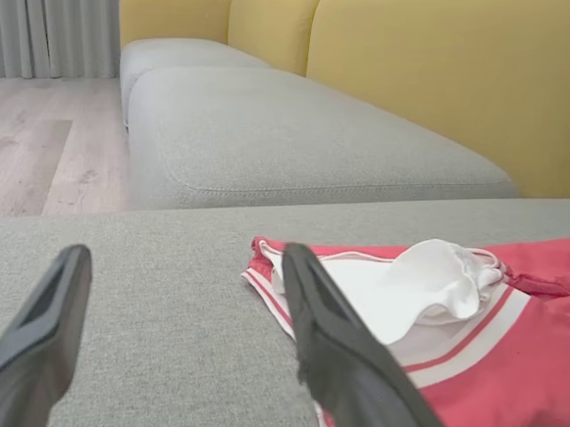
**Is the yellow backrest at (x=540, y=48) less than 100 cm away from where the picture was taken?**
yes

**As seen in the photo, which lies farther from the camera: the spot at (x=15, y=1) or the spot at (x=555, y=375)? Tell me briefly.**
Looks like the spot at (x=15, y=1).

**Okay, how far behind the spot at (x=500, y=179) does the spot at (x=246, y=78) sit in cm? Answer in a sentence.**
The spot at (x=246, y=78) is 49.4 cm farther back.

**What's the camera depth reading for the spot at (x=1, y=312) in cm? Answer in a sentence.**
Its depth is about 27.0 cm.

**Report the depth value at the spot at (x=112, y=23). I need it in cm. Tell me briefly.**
Around 333.2 cm.

